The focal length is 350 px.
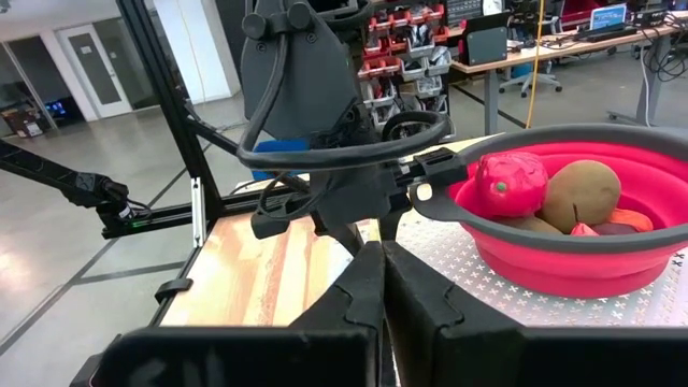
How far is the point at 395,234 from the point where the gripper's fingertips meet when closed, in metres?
0.200

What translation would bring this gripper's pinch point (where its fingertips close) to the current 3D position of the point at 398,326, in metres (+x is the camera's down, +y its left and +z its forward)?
(0.013, -0.002, -0.027)

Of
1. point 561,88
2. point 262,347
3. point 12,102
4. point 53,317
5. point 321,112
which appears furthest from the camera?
point 12,102

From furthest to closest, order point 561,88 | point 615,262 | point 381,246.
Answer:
point 561,88 > point 615,262 > point 381,246

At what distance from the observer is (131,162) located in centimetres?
398.1

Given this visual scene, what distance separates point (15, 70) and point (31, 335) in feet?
15.577

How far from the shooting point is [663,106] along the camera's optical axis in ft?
9.530

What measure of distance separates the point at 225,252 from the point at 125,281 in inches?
74.70

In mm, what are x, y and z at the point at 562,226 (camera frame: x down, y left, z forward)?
(25, -172, 273)

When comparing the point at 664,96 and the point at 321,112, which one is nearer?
the point at 321,112

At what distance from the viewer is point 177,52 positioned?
471.7cm

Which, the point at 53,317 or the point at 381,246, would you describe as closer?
the point at 381,246

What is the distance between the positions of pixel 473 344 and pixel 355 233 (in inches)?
10.34

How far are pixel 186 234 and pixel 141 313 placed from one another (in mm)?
771

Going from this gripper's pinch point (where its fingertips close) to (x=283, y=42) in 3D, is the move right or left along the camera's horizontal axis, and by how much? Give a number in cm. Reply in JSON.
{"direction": "left", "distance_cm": 4.2}

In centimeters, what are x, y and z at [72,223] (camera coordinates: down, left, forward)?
(25.1, 245.9, 308.8)

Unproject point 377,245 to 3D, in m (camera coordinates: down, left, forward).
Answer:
(0.015, -0.009, 0.102)

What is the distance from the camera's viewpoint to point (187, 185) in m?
3.226

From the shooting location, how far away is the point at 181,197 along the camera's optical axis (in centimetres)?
304.9

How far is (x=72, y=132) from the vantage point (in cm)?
521.9

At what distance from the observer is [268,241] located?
26.76 inches

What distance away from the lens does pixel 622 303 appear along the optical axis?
25.3 cm

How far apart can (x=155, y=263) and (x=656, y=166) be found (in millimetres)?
2512

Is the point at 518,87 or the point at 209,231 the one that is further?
the point at 518,87

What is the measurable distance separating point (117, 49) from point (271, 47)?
6.080 meters

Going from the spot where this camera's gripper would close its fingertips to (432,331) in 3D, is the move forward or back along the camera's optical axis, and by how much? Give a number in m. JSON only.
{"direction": "back", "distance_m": 0.050}

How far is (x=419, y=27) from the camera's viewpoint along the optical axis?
2139 mm
